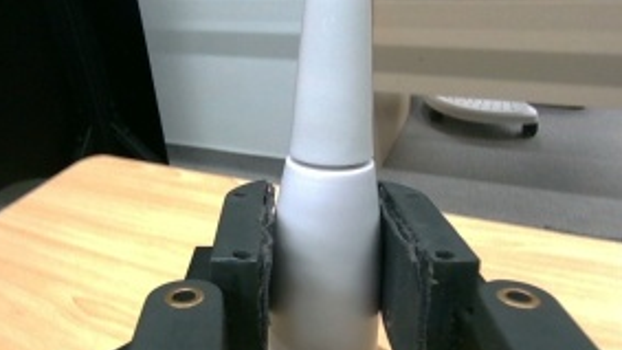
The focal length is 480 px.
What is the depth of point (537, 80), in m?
1.132
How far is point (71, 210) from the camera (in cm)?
43.8
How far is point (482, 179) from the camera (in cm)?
141.6
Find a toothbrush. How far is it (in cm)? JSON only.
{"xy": [324, 289], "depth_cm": 9.1}
